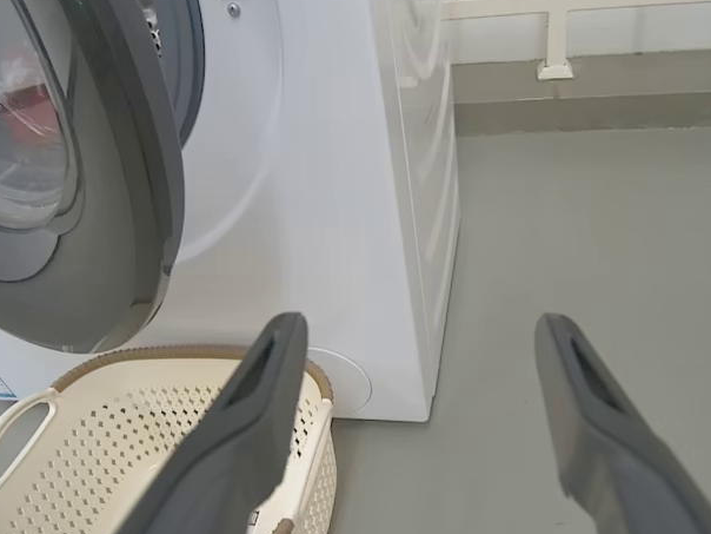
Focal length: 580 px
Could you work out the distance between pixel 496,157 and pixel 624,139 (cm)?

roughly 24.2cm

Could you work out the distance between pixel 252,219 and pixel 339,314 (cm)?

roughly 11.7cm

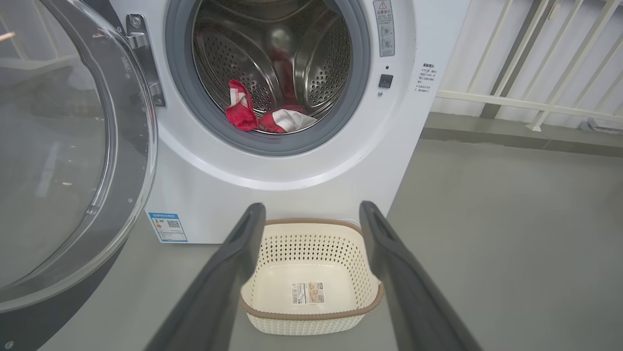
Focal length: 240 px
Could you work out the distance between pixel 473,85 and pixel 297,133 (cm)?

roughly 128.8cm

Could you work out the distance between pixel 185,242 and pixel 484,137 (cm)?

roughly 154.3cm

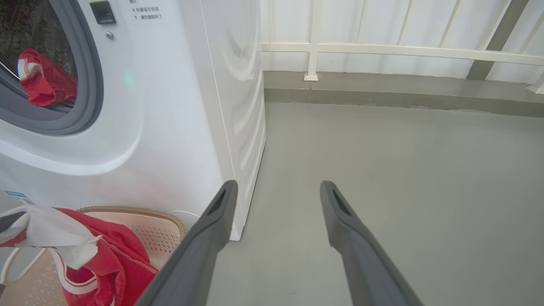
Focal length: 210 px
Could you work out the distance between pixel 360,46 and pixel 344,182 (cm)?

roughly 65.2cm

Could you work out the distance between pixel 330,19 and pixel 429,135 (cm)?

roughly 63.7cm

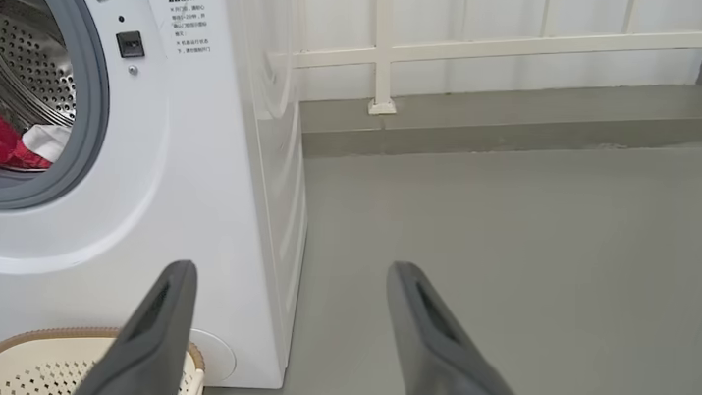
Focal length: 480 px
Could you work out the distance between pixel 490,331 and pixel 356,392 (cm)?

roughly 22.0cm

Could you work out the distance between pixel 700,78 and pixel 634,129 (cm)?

roughly 38.2cm

